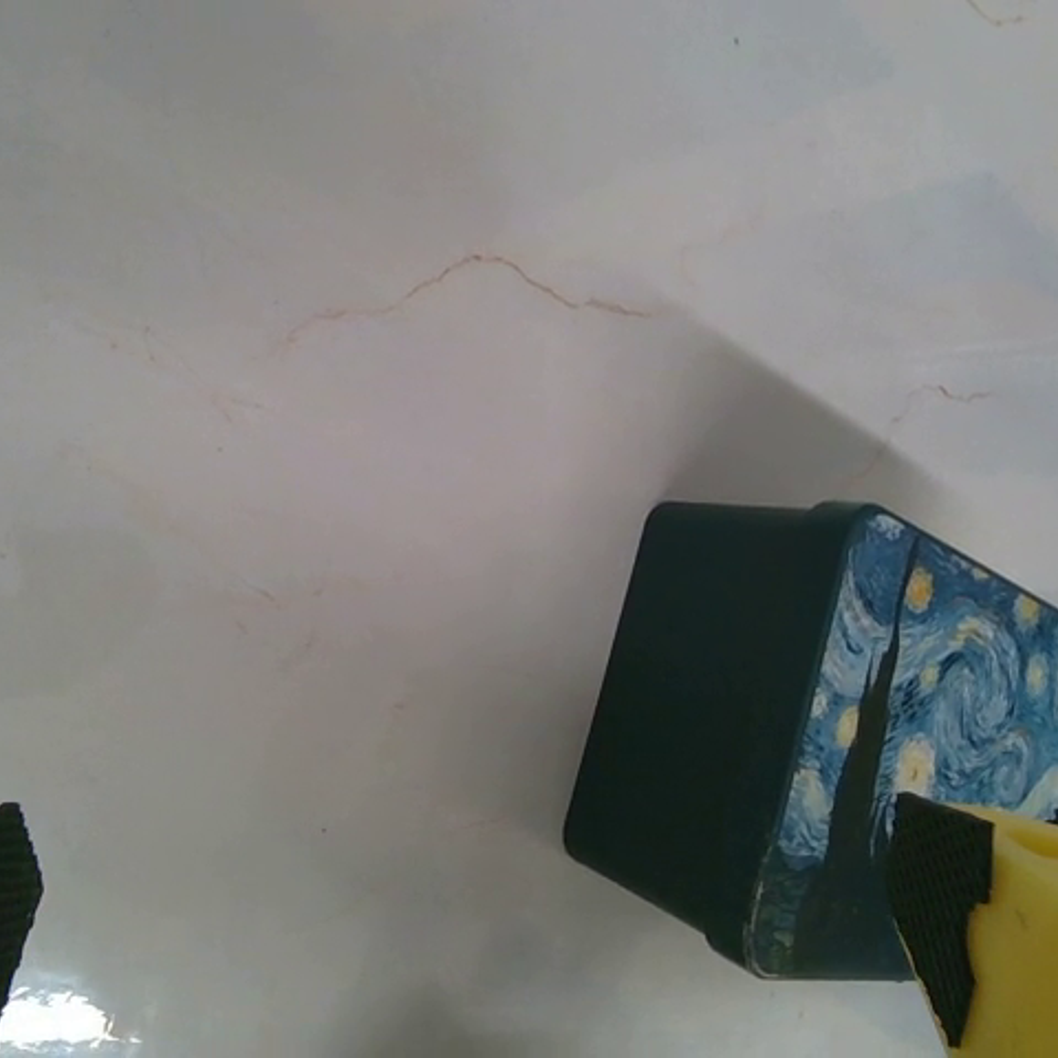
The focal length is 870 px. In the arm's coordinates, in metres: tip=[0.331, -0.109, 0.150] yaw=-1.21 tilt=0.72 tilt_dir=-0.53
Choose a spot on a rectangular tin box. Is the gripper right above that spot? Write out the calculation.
Rectangular tin box: at (816, 739)
Where the gripper would land: (143, 657)
Gap right in the picture ≈ 0.153 m
Gap up in the picture ≈ -0.028 m
Picture right, in the arm's axes = (cos(yaw), sin(yaw)) = (cos(-1.21), sin(-1.21)) = (0.353, -0.936)
Picture up, in the arm's axes = (-sin(yaw), cos(yaw)) = (0.936, 0.353)
Move = gap right × picture right + gap up × picture up = 0.153 × (0.353, -0.936) + (-0.028) × (0.936, 0.353) = (0.028, -0.153) m
New position = tip + move = (0.331, -0.109) + (0.028, -0.153) = (0.359, -0.262) m
Length of the move = √(0.028² + (-0.153)²) = 0.156 m
Lined up (within 0.02 m)? 0.156 ≥ 0.02, so no
